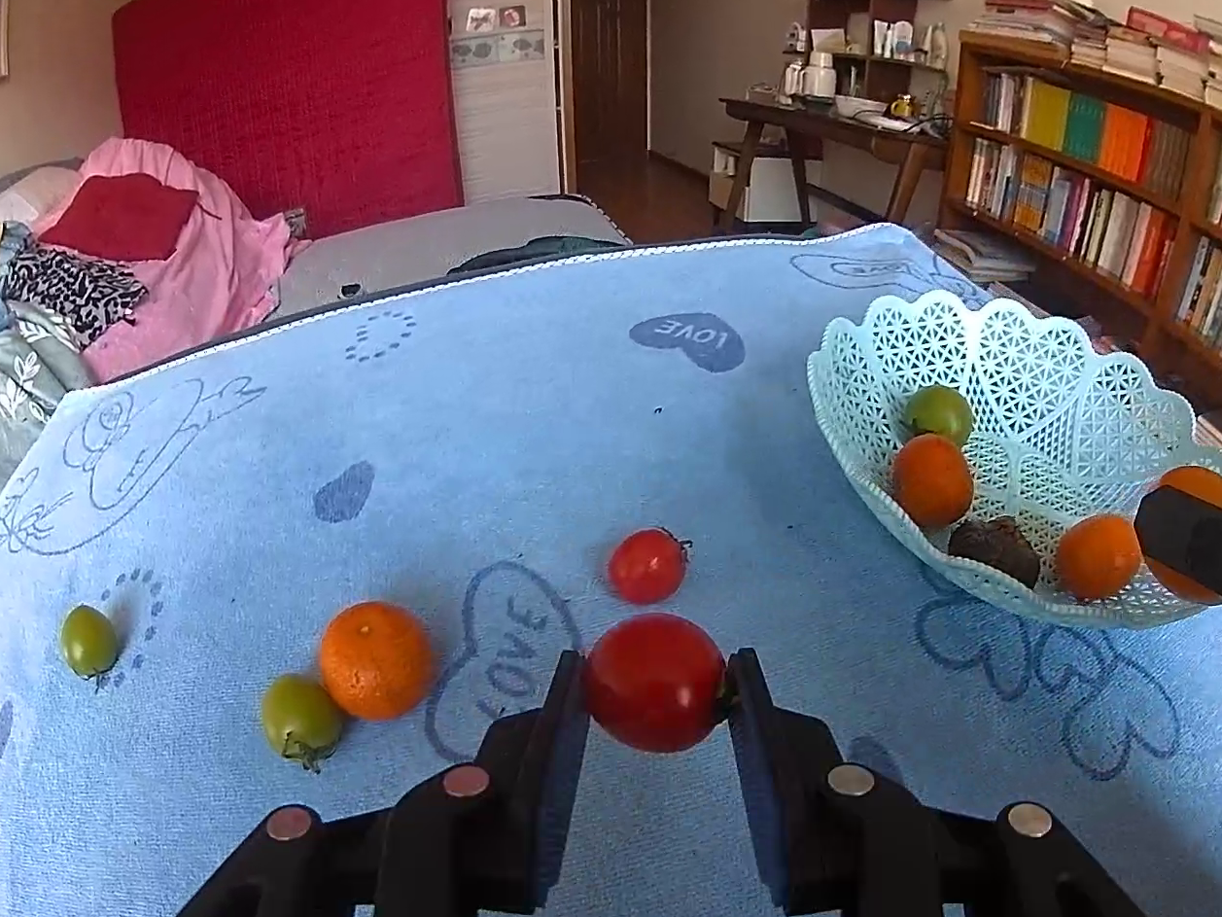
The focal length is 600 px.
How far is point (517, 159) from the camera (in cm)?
276.0
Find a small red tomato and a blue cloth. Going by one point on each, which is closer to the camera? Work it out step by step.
Small red tomato: pixel (655, 673), depth ≈ 10.9 cm
Blue cloth: pixel (450, 454), depth ≈ 27.3 cm
Comparison: 10.9 < 27.3
Closer to the camera: small red tomato
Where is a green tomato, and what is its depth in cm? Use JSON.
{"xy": [299, 717], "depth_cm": 15.4}
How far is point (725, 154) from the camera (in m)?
2.607
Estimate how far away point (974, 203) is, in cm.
143.3
